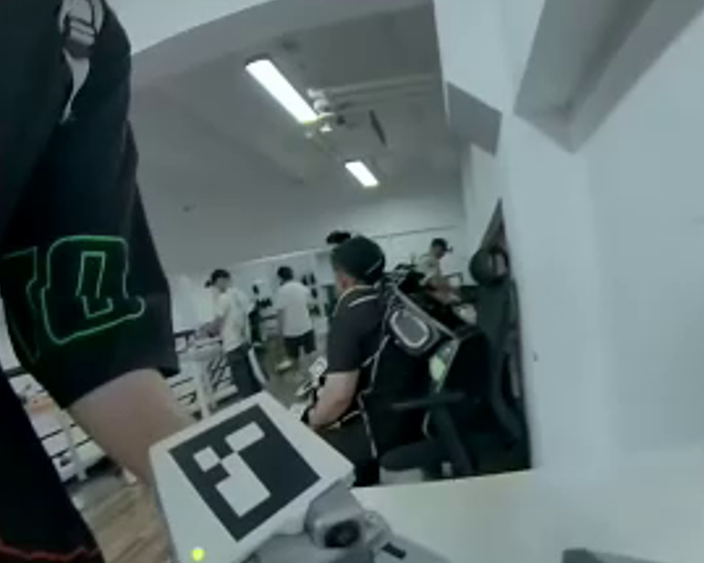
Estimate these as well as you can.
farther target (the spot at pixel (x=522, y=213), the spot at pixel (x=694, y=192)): The spot at pixel (x=522, y=213).
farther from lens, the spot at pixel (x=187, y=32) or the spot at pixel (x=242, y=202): The spot at pixel (x=242, y=202).
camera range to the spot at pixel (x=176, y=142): 4.01 metres.
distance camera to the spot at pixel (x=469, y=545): 0.28 metres.
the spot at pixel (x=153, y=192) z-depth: 4.19 metres.
